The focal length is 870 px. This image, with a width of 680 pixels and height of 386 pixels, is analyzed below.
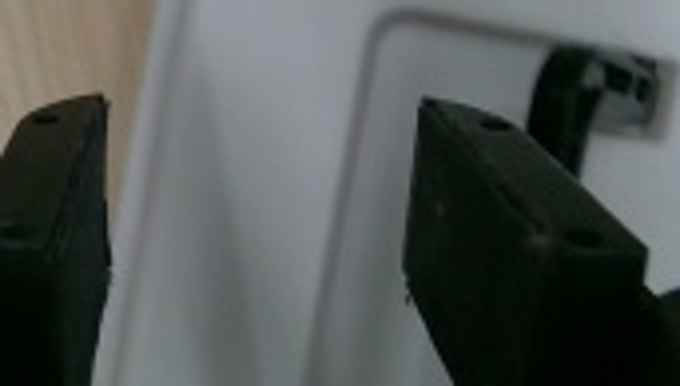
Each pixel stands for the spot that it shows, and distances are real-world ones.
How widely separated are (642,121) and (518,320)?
0.102m

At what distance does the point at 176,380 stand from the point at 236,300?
0.018 meters

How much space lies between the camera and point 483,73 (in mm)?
162

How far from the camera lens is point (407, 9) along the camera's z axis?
15.6 cm

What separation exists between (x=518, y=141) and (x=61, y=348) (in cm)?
5.1

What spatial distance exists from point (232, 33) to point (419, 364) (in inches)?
2.81

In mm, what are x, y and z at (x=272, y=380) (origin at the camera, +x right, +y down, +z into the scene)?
(-13, 34, 163)

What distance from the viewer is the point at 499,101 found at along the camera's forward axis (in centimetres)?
16.4

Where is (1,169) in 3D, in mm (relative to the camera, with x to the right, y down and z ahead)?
(-33, -2, 82)

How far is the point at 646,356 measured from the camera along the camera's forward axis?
7.5 centimetres

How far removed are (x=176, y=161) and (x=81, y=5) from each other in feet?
0.142

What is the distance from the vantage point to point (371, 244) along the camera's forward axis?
164 mm

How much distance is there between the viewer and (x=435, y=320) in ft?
0.324

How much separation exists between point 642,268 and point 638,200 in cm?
10.1

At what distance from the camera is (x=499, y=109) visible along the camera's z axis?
0.164 meters

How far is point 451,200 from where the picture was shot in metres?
0.095

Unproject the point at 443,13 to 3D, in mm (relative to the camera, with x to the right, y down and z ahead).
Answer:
(18, -32, 158)

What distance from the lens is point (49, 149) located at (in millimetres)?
86
